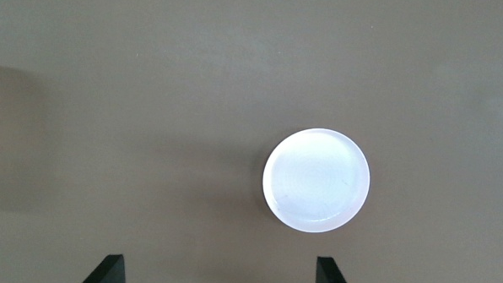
Input: What distance lies between the white plate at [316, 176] and the tips of the gripper, in metres?
Output: Approx. 0.434 m
